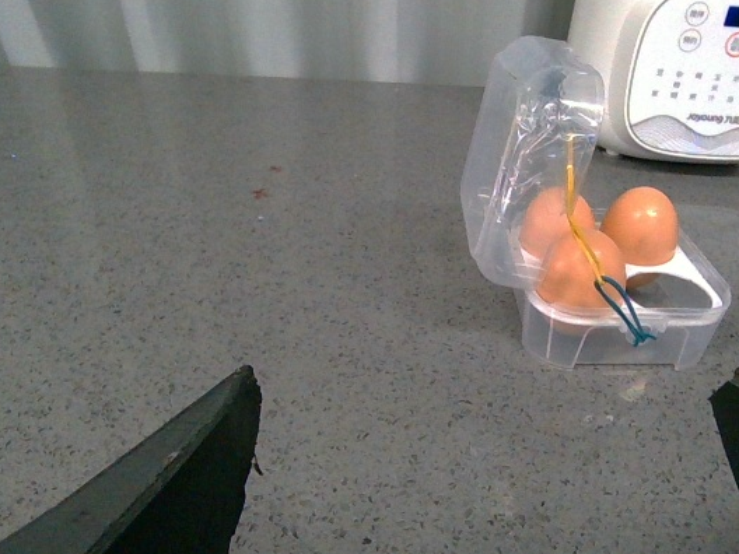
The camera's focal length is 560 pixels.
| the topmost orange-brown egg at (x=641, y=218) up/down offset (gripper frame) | Down 2 inches. |
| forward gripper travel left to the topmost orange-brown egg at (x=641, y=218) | 7 inches. |
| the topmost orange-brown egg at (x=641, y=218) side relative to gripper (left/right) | Right. |
